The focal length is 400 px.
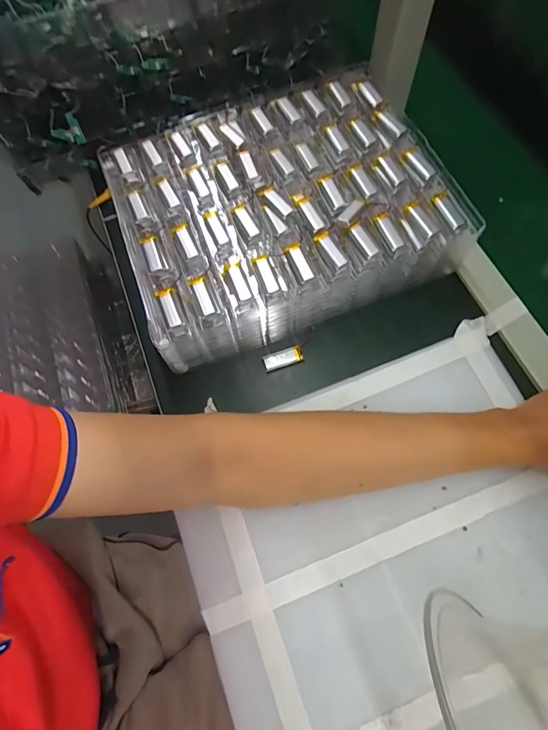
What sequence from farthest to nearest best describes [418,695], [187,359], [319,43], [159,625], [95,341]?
1. [95,341]
2. [319,43]
3. [159,625]
4. [187,359]
5. [418,695]

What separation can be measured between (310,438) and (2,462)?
0.640 feet

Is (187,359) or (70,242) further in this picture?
(70,242)

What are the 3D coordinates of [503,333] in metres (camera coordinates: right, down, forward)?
(0.240, -0.033, 0.416)

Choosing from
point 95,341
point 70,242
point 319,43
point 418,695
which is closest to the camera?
point 418,695

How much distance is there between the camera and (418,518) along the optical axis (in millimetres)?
344

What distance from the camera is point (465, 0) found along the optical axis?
838 millimetres

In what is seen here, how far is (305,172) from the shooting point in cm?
41.7

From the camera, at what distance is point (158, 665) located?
0.414 meters

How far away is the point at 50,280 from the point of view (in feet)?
2.246

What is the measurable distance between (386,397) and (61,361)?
51.2 centimetres

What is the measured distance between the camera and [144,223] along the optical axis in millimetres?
397

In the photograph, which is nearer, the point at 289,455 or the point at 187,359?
the point at 289,455

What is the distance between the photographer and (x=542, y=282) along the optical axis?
3.031 feet

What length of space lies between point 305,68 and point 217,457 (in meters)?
0.506

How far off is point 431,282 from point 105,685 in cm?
52.8

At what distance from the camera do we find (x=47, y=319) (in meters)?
0.642

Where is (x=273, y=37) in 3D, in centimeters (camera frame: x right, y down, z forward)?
(-0.1, -38.6, 47.0)

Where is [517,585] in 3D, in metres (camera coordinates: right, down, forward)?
(0.198, 0.179, 0.324)

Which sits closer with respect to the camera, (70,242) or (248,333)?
(248,333)

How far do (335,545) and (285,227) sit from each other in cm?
29.2

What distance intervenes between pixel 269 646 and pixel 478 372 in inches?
11.99

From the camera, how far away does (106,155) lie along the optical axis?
0.444 m
